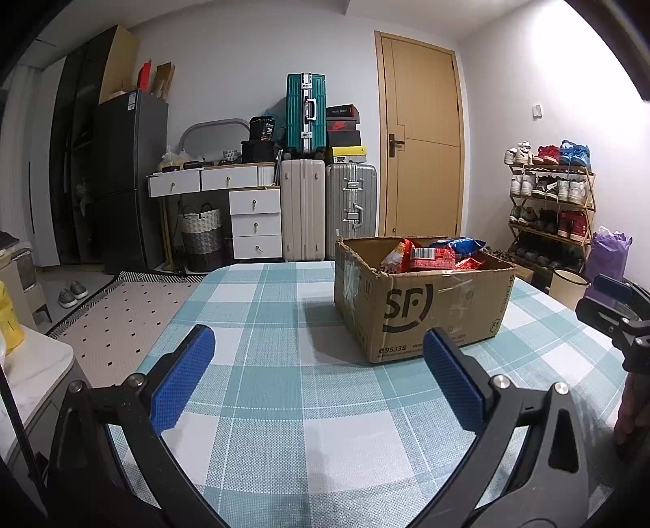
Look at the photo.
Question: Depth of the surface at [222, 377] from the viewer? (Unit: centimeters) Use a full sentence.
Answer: From the lens, the surface at [222, 377] is about 22 cm away.

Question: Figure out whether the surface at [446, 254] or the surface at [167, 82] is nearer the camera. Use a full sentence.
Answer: Between the surface at [167, 82] and the surface at [446, 254], the one closer to the camera is the surface at [446, 254].

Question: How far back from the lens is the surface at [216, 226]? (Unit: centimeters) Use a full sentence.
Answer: By my estimate, the surface at [216, 226] is 169 cm from the camera.

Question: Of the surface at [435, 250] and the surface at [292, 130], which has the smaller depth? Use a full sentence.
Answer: Out of the surface at [435, 250] and the surface at [292, 130], closest to the camera is the surface at [435, 250].

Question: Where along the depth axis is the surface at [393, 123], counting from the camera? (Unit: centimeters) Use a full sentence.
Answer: The surface at [393, 123] lies at roughly 201 cm from the camera.

